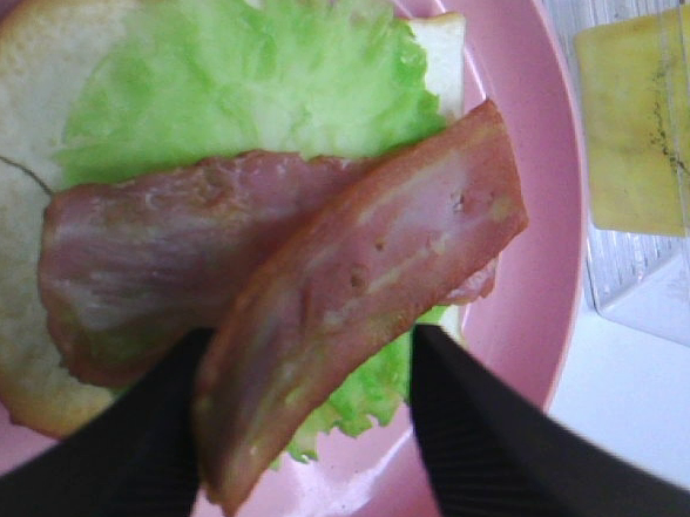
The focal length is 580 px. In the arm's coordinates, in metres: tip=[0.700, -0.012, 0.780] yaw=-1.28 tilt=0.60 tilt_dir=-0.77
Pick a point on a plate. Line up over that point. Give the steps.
Plate: pixel (367, 478)
Going straight down, the gripper lands at: (312, 367)
Offset right in the picture ≈ 0.045 m
Offset up in the picture ≈ -0.053 m
Picture right, in the arm's axes = (cos(yaw), sin(yaw)) = (cos(-1.28), sin(-1.28)) = (0.287, -0.958)
Picture up, in the arm's axes = (-sin(yaw), cos(yaw)) = (0.958, 0.287)
Move = offset right × picture right + offset up × picture up = 0.045 × (0.287, -0.958) + (-0.053) × (0.958, 0.287) = (-0.038, -0.058) m
New position = tip + move = (0.700, -0.012) + (-0.038, -0.058) = (0.662, -0.070) m
Length of the move = √((-0.038)² + (-0.058)²) = 0.069 m
Lined up already (within 0.02 m)? 0.069 ≥ 0.02, so no
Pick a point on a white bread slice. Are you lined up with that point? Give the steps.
White bread slice: pixel (34, 66)
Going straight down, the gripper lands at: (312, 367)
Offset right in the picture ≈ -0.048 m
Offset up in the picture ≈ 0.059 m
Picture right, in the arm's axes = (cos(yaw), sin(yaw)) = (cos(-1.28), sin(-1.28)) = (0.287, -0.958)
Picture up, in the arm's axes = (-sin(yaw), cos(yaw)) = (0.958, 0.287)
Move = offset right × picture right + offset up × picture up = -0.048 × (0.287, -0.958) + 0.059 × (0.958, 0.287) = (0.043, 0.063) m
New position = tip + move = (0.700, -0.012) + (0.043, 0.063) = (0.743, 0.051) m
Length of the move = √(0.043² + 0.063²) = 0.076 m
Lined up (within 0.02 m)? 0.076 ≥ 0.02, so no
